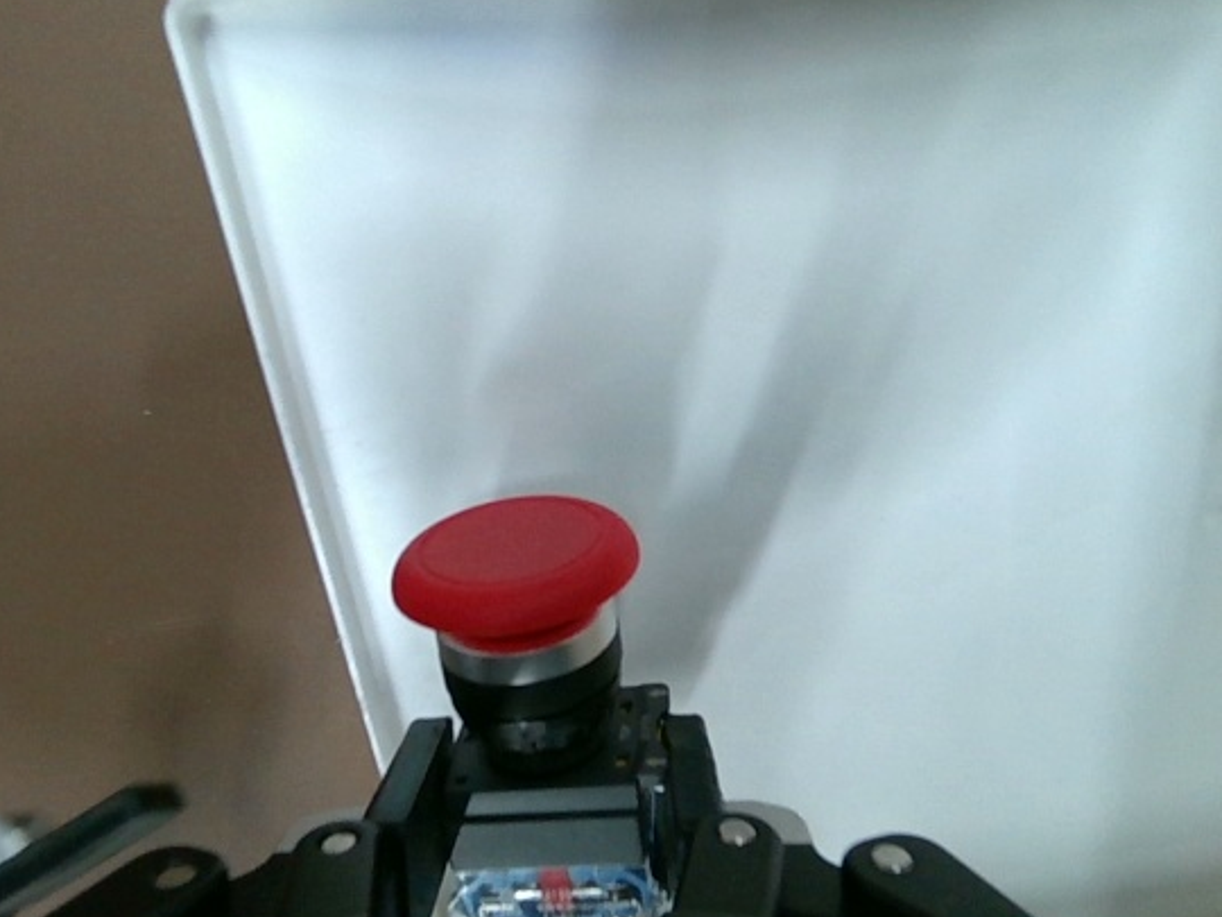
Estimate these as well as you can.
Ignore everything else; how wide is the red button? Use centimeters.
~3.8 cm

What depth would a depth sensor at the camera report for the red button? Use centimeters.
~13.7 cm

